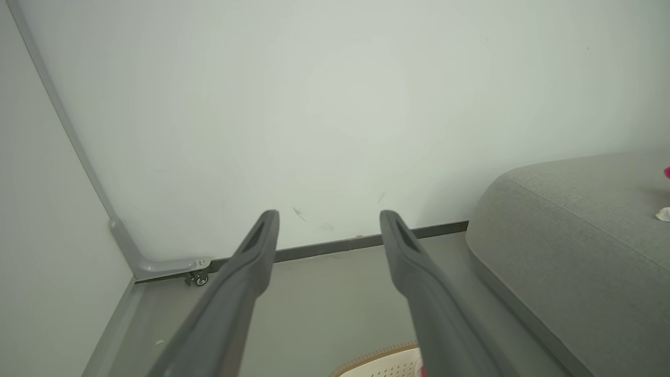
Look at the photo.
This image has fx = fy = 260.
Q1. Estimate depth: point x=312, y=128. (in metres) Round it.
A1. 0.70 m.

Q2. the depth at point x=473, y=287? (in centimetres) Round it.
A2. 77 cm.

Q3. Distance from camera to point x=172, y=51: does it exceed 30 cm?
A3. Yep.

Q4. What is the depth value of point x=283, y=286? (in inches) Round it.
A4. 31 in.

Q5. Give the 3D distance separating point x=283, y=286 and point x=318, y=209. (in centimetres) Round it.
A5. 27 cm.

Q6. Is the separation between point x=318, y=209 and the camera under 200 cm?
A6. Yep.

